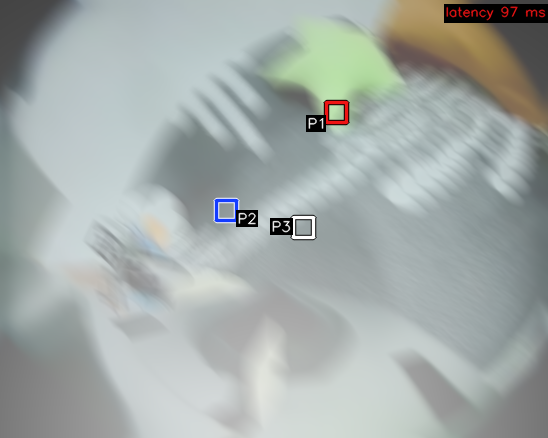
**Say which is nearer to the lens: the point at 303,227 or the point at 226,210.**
The point at 303,227.

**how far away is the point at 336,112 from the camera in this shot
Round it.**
Approx. 21cm.

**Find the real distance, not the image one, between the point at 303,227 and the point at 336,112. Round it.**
Approx. 27cm.

